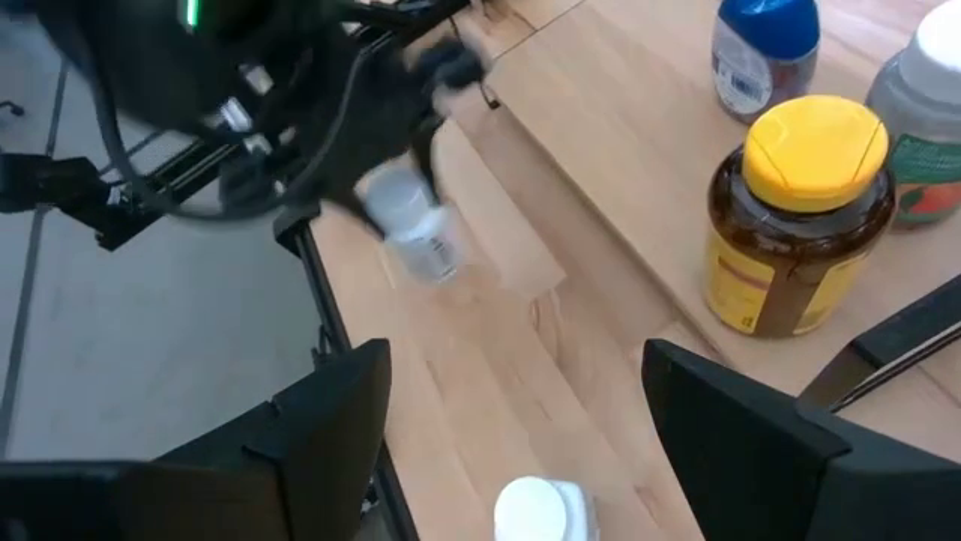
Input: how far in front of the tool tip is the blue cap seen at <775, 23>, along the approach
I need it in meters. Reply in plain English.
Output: The forward distance from the fingertips along the gripper's pointing direction to the blue cap seen at <775, 23> is 0.219 m.
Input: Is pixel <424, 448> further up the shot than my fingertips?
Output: No.
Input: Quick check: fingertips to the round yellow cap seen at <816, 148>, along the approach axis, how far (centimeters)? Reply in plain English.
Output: Along the tool axis, the round yellow cap seen at <816, 148> sits beyond the tool tip by 9.6 cm.
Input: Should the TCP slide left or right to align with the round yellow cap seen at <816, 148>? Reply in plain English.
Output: Aligning the TCP with the round yellow cap seen at <816, 148> requires a shift to the right.
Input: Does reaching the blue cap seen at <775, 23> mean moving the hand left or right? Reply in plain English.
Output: The blue cap seen at <775, 23> is positioned to the gripper's right.
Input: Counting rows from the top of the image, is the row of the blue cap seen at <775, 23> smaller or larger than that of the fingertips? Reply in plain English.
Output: The row number is smaller for the blue cap seen at <775, 23>.
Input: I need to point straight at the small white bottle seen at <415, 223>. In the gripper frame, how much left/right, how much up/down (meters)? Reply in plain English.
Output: To center the small white bottle seen at <415, 223> on the tool axis, the gripper moves 0.057 m left and 0.035 m down.
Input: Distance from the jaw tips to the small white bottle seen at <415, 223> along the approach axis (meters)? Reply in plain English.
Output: Along the gripper's pointing direction, the small white bottle seen at <415, 223> lies ahead of the fingertips by 0.258 m.
